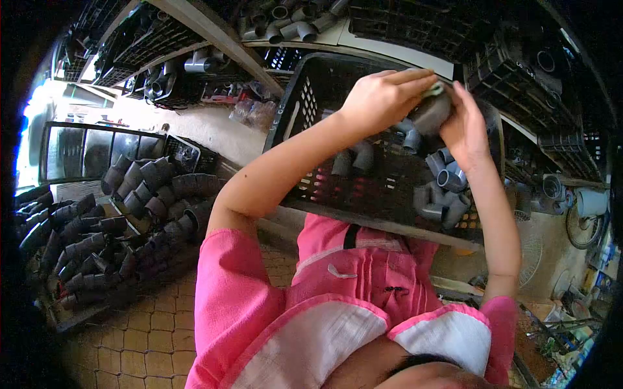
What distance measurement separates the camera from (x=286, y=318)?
0.152m

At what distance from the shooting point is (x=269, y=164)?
0.255 m

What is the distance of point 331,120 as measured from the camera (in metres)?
0.258

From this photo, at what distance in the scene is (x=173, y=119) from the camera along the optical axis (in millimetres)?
1309

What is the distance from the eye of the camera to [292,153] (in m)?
0.258

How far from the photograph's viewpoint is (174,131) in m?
1.343

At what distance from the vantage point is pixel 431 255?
455 mm

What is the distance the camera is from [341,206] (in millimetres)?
470

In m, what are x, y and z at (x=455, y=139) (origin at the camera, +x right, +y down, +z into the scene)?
(0.203, -0.091, 0.245)

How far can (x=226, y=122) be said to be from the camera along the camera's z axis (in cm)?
120.1
